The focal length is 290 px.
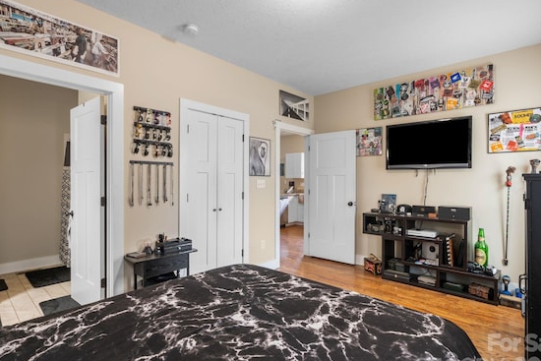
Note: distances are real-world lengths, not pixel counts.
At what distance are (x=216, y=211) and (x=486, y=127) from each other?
3.37 metres

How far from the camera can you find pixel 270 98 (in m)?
4.24

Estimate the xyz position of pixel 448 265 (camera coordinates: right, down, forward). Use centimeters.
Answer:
(208, 99, 334)

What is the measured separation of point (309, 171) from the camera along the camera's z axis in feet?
16.2

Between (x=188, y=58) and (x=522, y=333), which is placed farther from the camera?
(x=188, y=58)

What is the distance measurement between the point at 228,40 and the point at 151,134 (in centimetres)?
128

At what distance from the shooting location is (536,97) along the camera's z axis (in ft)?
10.1

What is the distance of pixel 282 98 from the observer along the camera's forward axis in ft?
14.6

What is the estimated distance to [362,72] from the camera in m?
3.92

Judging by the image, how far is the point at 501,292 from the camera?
3137mm

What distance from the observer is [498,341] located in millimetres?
2306

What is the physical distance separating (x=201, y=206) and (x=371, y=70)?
2.83 meters

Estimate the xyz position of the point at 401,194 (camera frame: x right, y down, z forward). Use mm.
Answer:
(1859, 195, 4052)

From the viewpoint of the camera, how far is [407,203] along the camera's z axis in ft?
13.1

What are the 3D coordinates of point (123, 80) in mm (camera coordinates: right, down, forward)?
(-1359, -927, 2686)

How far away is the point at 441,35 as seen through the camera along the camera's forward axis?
9.54ft

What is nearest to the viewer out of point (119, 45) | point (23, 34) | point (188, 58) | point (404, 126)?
point (23, 34)

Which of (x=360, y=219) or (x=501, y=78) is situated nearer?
(x=501, y=78)

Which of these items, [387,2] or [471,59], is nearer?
[387,2]

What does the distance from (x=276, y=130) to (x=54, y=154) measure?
11.1 ft

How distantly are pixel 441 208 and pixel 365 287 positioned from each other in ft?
4.37

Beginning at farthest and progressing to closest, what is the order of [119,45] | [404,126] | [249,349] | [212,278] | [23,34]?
1. [404,126]
2. [119,45]
3. [23,34]
4. [212,278]
5. [249,349]

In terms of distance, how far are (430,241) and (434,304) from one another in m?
0.72
